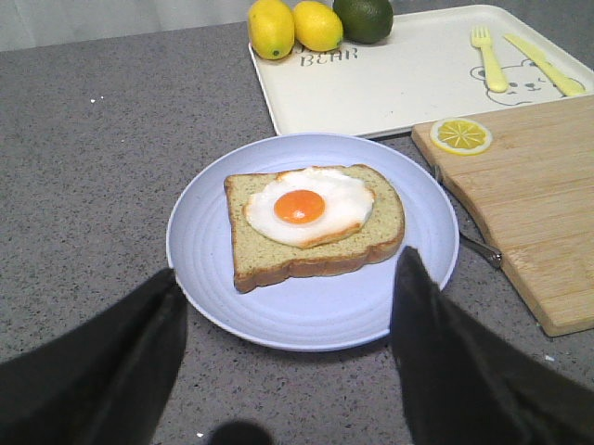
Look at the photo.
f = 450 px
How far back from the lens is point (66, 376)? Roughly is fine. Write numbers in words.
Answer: seven centimetres
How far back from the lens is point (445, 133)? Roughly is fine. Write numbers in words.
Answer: forty-five centimetres
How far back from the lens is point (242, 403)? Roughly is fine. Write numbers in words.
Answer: twenty-nine centimetres
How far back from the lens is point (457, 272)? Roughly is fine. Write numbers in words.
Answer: thirty-six centimetres
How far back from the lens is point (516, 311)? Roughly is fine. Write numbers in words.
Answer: thirty-three centimetres
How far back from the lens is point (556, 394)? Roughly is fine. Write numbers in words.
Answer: seven centimetres
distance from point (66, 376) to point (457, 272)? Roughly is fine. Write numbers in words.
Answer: thirty-three centimetres
